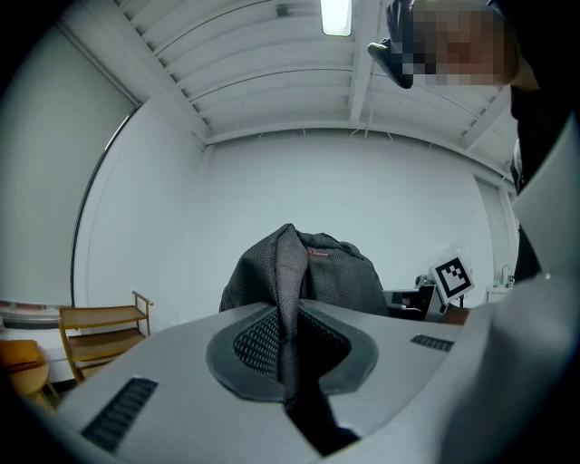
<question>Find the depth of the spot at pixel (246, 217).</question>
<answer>About 1.22 metres.</answer>
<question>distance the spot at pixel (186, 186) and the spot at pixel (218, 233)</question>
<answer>About 0.66 metres.</answer>
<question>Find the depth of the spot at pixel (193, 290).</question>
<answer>About 1.13 metres.</answer>
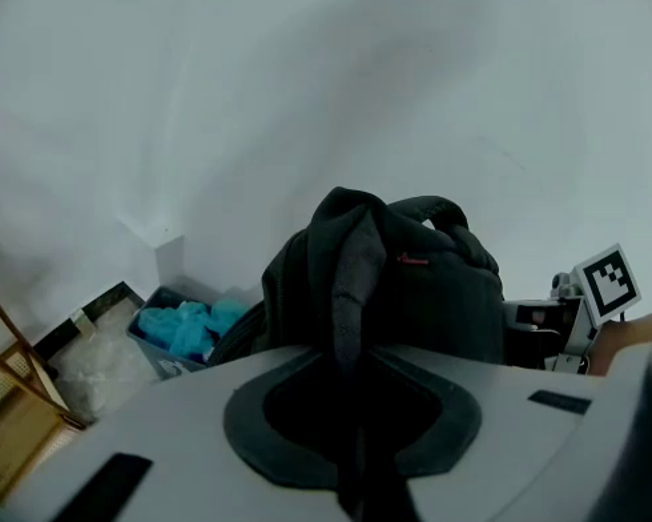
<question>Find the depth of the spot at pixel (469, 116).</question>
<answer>About 0.26 metres.</answer>
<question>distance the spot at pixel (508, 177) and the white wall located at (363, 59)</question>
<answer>About 0.37 metres.</answer>
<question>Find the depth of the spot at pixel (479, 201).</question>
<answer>About 0.33 metres.</answer>
